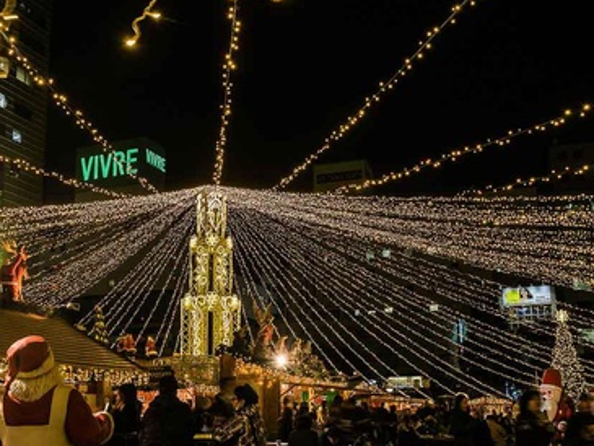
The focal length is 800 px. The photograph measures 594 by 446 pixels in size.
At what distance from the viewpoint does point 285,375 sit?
23.2 m

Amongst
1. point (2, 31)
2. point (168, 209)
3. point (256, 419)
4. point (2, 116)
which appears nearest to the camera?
point (2, 31)

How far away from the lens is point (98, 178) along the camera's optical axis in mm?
64811

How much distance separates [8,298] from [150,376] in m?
3.96

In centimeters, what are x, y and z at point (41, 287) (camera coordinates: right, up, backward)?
(-1245, -314, -3817)

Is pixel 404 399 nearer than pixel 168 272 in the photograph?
Yes

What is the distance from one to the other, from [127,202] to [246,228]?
36.4 ft

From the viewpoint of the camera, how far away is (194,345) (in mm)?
22529

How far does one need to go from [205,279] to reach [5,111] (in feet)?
104

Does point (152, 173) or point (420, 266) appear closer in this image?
point (420, 266)

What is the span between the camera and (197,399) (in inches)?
489

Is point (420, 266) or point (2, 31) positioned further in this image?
point (420, 266)

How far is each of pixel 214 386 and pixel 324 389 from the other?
8357 mm

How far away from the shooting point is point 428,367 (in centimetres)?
5132

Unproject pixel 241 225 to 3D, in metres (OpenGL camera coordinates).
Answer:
(-2.10, -0.09, -30.18)

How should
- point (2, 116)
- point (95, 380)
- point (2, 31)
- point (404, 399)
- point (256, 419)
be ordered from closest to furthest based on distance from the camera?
point (2, 31) < point (256, 419) < point (95, 380) < point (404, 399) < point (2, 116)

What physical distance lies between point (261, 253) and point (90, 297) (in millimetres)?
14121

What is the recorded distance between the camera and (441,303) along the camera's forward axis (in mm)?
55911

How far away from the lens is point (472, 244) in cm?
1611

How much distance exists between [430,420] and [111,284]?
39.5 meters

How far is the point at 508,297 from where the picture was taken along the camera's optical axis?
55262 millimetres

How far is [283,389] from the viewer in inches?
1010

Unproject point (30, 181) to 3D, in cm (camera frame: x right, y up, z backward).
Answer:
(-1752, 273, -5140)
